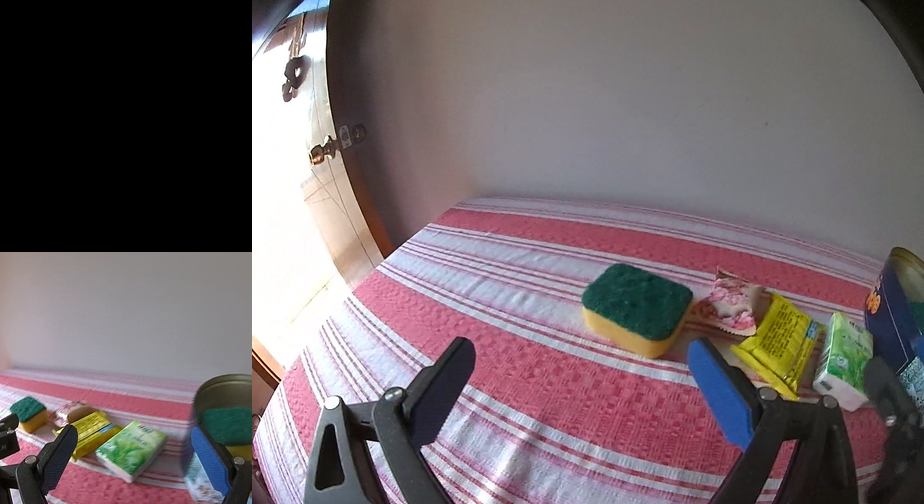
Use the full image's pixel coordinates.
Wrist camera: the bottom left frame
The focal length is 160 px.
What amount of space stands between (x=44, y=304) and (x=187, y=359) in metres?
0.43

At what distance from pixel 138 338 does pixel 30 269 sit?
41.5 cm

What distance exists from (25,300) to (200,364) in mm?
557

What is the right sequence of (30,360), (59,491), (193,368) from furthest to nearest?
(30,360)
(193,368)
(59,491)

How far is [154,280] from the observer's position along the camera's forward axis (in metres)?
0.31

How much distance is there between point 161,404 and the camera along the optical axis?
32.9 cm

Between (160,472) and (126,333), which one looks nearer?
(160,472)

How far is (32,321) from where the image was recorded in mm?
434

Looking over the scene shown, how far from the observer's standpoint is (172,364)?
39.2 centimetres

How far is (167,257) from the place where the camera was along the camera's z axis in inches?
10.98

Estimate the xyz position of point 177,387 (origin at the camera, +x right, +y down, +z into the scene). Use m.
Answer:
(0.125, 0.024, 0.379)

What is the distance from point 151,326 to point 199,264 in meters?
0.20

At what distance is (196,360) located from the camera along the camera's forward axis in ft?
1.21

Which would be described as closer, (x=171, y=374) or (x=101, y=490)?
(x=101, y=490)

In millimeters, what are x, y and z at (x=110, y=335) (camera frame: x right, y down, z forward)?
(-40, -107, 395)

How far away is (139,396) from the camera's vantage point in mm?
355

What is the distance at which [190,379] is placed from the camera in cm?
39.9
